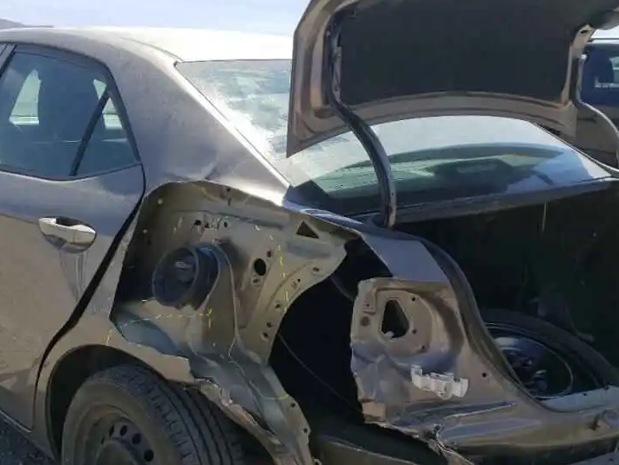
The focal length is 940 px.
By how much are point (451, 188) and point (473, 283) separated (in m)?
0.78

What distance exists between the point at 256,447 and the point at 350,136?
3.52 ft

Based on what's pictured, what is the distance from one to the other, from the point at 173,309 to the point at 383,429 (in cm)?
69

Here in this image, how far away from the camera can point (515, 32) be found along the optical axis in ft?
10.2

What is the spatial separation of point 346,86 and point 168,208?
25.0 inches

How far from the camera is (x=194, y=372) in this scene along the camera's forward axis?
2566 mm

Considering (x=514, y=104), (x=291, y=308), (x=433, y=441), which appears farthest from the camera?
(x=514, y=104)

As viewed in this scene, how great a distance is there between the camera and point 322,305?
286cm

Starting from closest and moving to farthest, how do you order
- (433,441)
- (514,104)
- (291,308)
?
(433,441)
(291,308)
(514,104)

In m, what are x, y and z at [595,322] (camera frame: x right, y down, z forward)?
(1.08, 0.34, 3.60)

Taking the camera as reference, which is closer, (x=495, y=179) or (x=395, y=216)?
(x=395, y=216)

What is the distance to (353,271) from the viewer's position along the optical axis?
2653 mm

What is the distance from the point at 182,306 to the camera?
2.65 meters

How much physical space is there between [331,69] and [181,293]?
753 millimetres

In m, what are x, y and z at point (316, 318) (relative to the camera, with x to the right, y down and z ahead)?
(0.02, 0.26, 2.85)

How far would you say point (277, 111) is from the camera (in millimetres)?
3041

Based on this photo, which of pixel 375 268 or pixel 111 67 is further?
pixel 111 67

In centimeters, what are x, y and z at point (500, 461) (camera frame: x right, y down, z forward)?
(49, 59, 240)

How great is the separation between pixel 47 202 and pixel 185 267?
0.74m

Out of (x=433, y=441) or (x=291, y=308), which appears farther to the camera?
(x=291, y=308)

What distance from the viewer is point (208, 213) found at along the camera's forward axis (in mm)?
2697

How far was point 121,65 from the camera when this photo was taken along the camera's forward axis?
3186 mm

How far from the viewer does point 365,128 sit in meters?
2.66
